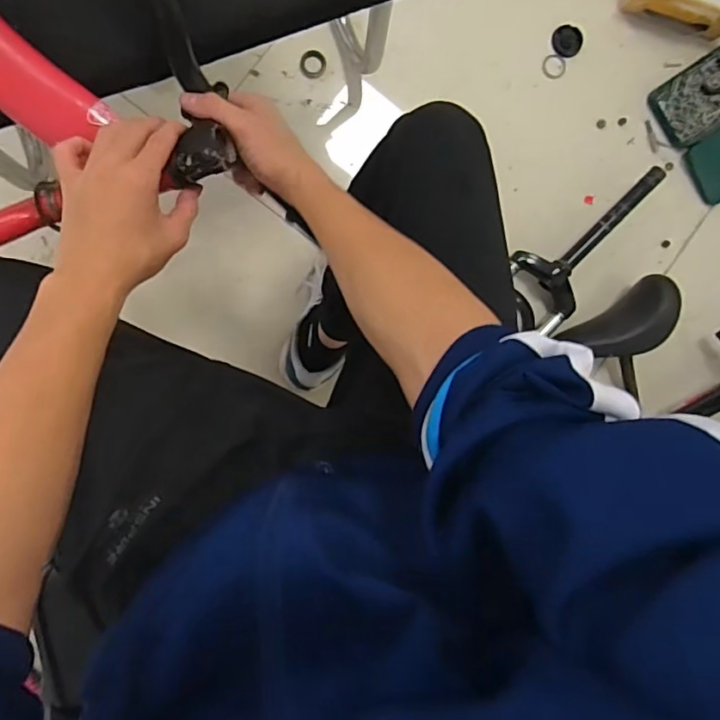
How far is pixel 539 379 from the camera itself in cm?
28.4

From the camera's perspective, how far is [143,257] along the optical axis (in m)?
0.40

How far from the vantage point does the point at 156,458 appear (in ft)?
1.50

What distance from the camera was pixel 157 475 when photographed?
0.45m

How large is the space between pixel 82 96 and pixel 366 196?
252mm

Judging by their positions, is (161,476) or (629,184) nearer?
(161,476)

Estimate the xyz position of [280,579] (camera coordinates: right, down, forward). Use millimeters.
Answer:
(-44, 119, 325)

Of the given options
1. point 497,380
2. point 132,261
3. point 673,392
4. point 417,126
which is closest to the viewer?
point 497,380

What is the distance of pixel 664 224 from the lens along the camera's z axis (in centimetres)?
99.8

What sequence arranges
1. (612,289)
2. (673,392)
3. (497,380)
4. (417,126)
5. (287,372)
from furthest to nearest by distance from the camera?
(673,392)
(612,289)
(287,372)
(417,126)
(497,380)

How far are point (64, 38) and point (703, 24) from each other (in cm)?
101.7

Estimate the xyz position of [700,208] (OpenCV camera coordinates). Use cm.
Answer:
(62.1, -28.0, 100.5)

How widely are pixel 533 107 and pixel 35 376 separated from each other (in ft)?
3.02

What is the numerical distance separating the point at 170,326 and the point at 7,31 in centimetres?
62.6

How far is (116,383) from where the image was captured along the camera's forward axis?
19.74 inches

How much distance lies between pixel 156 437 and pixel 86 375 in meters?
0.12

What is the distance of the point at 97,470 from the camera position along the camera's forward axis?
0.45 m

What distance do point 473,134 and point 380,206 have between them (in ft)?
0.36

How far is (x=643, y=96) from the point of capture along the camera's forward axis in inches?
37.22

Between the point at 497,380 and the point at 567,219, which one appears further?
the point at 567,219

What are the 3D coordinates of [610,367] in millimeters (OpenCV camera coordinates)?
(449, 9, 1021)

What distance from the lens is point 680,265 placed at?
4.833 ft
